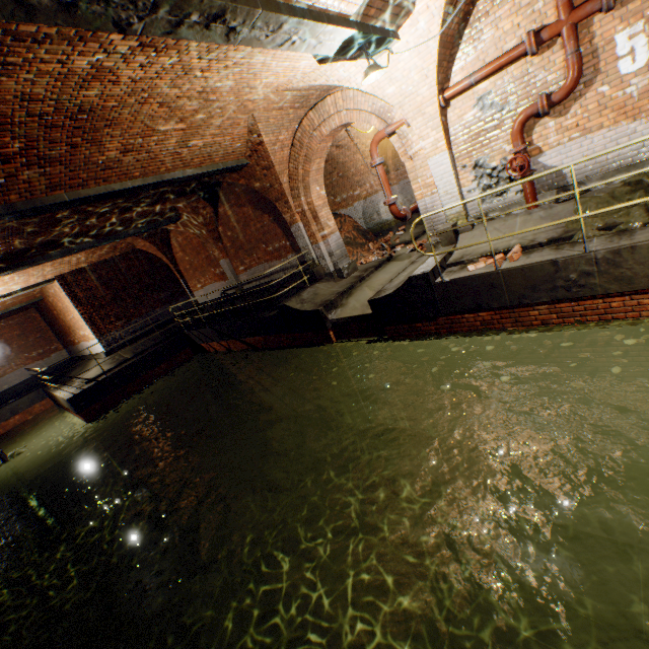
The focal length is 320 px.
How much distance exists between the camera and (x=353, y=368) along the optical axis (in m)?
9.66

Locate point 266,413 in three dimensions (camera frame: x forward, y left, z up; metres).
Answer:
(13.90, 2.50, -3.80)

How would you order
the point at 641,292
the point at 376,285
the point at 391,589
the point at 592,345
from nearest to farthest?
the point at 641,292 < the point at 592,345 < the point at 391,589 < the point at 376,285

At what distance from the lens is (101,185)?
22.0 feet

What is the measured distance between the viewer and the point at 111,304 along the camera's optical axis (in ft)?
49.8

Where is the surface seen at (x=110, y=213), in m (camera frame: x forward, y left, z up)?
(9.84, 6.50, 3.37)

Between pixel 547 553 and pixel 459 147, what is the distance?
8.26m

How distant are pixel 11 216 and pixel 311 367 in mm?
7798

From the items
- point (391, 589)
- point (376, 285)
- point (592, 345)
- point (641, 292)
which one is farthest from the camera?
point (376, 285)

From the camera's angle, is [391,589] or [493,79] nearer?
[493,79]

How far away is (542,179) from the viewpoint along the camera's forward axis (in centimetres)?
655

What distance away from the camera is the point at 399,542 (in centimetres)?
749

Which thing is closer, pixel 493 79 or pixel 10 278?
pixel 493 79

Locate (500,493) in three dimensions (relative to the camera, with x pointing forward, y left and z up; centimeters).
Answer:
(709, -385, -369)

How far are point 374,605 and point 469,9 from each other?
11734mm

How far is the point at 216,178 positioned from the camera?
10.3 meters

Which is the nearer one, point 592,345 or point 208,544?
point 592,345

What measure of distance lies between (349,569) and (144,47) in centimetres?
1004

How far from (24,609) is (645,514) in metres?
16.1

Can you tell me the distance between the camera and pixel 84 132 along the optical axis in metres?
5.22

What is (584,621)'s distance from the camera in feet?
16.8

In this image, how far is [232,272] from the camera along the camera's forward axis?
47.2 feet

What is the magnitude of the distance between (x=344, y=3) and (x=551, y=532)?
945 centimetres
